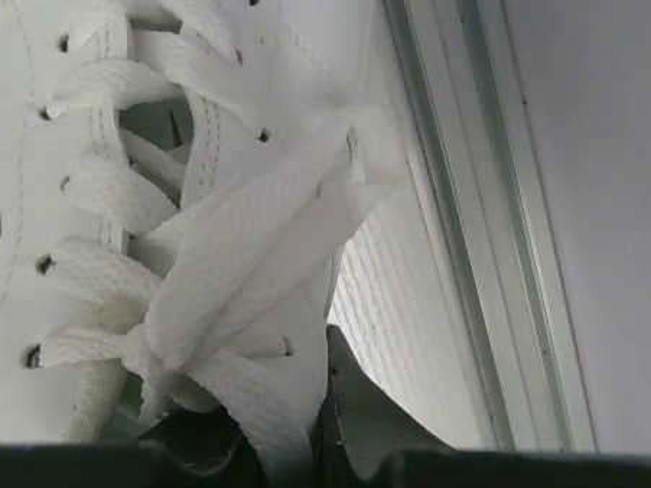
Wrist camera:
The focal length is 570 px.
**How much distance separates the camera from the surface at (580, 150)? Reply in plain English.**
Somewhere near 194mm.

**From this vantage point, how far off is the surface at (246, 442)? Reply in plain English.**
The depth is 76mm.

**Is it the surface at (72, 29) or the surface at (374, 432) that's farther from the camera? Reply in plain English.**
The surface at (72, 29) is further away.

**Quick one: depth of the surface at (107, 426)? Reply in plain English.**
85mm.

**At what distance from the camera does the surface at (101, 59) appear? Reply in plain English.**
The depth is 99mm.

